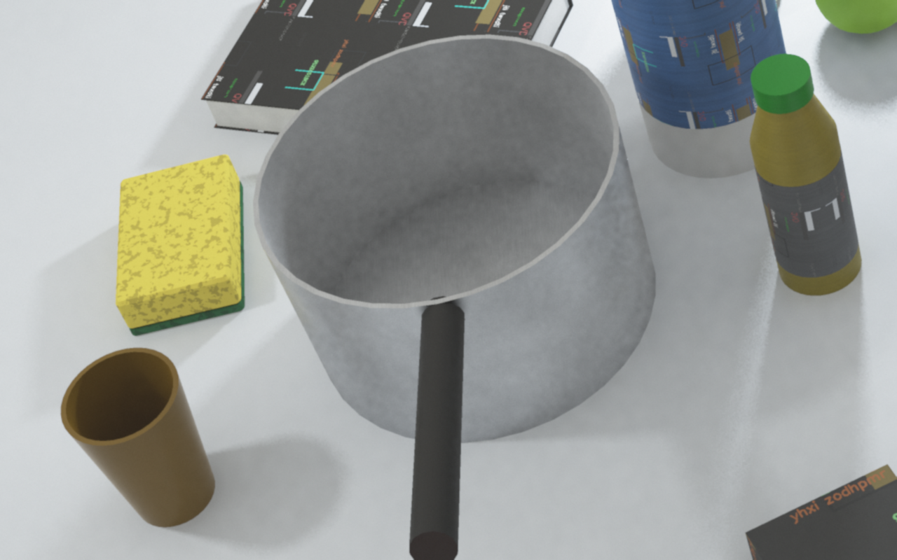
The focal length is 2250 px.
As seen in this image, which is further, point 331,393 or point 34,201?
point 34,201

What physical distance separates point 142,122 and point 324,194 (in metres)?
0.226

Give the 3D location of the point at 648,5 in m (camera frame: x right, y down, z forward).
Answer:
(0.107, -0.146, 1.200)

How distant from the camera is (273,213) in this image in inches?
48.20

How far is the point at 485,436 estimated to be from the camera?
1.199 meters

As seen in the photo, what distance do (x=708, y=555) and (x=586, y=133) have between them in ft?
0.866

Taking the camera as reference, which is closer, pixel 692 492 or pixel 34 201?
pixel 692 492

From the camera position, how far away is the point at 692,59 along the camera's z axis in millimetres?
1221

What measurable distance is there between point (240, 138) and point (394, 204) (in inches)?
5.81

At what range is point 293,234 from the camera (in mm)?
1251

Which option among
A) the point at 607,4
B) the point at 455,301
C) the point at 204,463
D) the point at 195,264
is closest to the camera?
the point at 455,301

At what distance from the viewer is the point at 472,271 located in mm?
1283

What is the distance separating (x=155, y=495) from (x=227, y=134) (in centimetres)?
31.1

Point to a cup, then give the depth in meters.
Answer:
(151, 456), 1.166 meters

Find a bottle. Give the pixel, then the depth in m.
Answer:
(802,179), 1.145 m

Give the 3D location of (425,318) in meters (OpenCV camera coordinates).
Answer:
(-0.012, 0.019, 1.115)

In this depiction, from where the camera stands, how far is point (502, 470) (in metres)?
1.185

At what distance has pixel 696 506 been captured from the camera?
113.7 cm

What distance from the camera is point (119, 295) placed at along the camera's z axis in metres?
1.308
